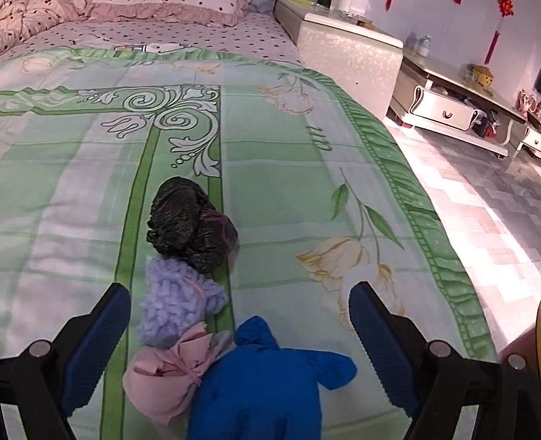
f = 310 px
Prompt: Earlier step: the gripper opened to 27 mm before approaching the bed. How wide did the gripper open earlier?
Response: 27 mm

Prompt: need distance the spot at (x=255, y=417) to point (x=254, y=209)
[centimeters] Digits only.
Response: 20.8

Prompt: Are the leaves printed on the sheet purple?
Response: No, they're green and beige.

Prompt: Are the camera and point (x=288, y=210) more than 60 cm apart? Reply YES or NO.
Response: NO

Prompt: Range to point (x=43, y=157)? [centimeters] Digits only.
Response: 31.3

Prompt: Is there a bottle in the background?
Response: Yes, a clear bottle stands on the furniture at the back.

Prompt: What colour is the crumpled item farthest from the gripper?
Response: Black

